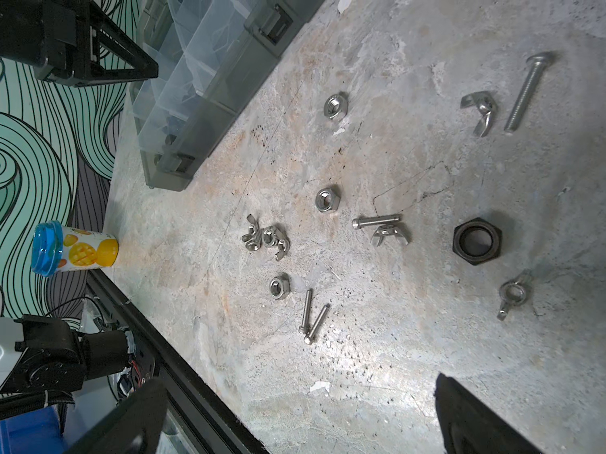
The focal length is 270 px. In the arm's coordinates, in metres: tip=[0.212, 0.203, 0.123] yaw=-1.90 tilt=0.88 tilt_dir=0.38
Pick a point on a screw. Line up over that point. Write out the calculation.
Screw: at (543, 59)
Spot straight below the gripper: (402, 341)
Error right in the image ≈ 0.088 m
Error up in the image ≈ 0.153 m
Image right, in the arm's axes = (cos(yaw), sin(yaw)) = (cos(-1.90), sin(-1.90)) = (-0.323, -0.946)
Image up, in the arm's axes = (-sin(yaw), cos(yaw)) = (0.946, -0.323)
Move = error right * image right + error up * image up = 0.088 * (-0.323, -0.946) + 0.153 * (0.946, -0.323) = (0.116, -0.133) m
Target = tip + move = (0.212, 0.203) + (0.116, -0.133) = (0.328, 0.070) m
Length of the move = sqrt(0.116^2 + (-0.133)^2) = 0.176 m
Lined up already (within 0.02 m)? 0.176 >= 0.02, so no
